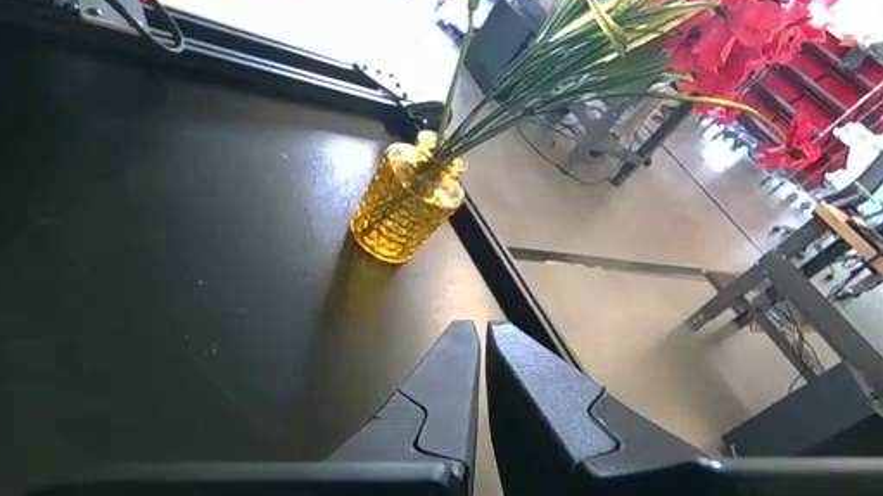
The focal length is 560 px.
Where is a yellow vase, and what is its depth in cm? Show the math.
Position in the image: (413, 197)
Endpoints: (360, 244), (437, 163)
Apparent size = √((437 - 360)² + (244 - 163)²) = 112 px
Actual size ≈ 9.2 cm
Distance from the camera = focal length · actual size / apparent size = 560 · 9.2 / 112 = 46.0 cm
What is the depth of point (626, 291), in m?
2.66
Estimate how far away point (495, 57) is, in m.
3.42
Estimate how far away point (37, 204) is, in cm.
32.4
